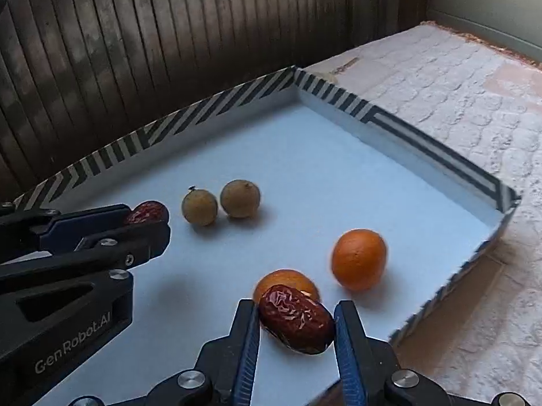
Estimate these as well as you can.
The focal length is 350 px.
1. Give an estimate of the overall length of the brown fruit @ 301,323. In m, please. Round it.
It comes to about 0.03 m.
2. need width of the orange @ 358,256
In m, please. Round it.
Maybe 0.03 m.
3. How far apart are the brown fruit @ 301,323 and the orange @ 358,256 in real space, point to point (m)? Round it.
About 0.06 m.
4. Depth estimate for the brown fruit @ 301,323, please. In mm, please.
The camera is 111 mm from the brown fruit @ 301,323.
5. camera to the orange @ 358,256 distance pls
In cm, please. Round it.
About 17 cm.
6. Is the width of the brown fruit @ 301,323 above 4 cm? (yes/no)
No.
